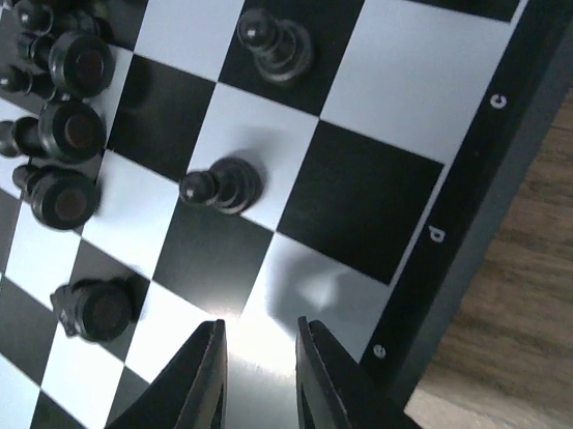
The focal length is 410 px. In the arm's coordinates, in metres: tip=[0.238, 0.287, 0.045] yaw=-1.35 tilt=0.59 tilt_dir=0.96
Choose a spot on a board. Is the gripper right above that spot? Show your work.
Board: at (357, 149)
Going straight down, the gripper lands at: (283, 326)
Offset right in the picture ≈ 0.021 m
Offset up in the picture ≈ 0.047 m
Picture right, in the arm's axes = (cos(yaw), sin(yaw)) = (cos(-1.35), sin(-1.35)) = (0.219, -0.976)
Picture up, in the arm's axes = (-sin(yaw), cos(yaw)) = (0.976, 0.219)
Move = offset right × picture right + offset up × picture up = 0.021 × (0.219, -0.976) + 0.047 × (0.976, 0.219) = (0.050, -0.010) m
New position = tip + move = (0.238, 0.287) + (0.050, -0.010) = (0.288, 0.277) m
Distance to move = √(0.050² + (-0.010)²) = 0.051 m
Lined up (within 0.02 m)? 0.051 ≥ 0.02, so no
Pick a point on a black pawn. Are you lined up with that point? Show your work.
Black pawn: at (280, 44)
Going straight down, the gripper lands at: (283, 326)
Offset right in the picture ≈ 0.006 m
Offset up in the picture ≈ 0.069 m
Picture right, in the arm's axes = (cos(yaw), sin(yaw)) = (cos(-1.35), sin(-1.35)) = (0.219, -0.976)
Picture up, in the arm's axes = (-sin(yaw), cos(yaw)) = (0.976, 0.219)
Move = offset right × picture right + offset up × picture up = 0.006 × (0.219, -0.976) + 0.069 × (0.976, 0.219) = (0.069, 0.009) m
New position = tip + move = (0.238, 0.287) + (0.069, 0.009) = (0.307, 0.296) m
Distance to move = √(0.069² + 0.009²) = 0.070 m
Lined up (within 0.02 m)? 0.070 ≥ 0.02, so no
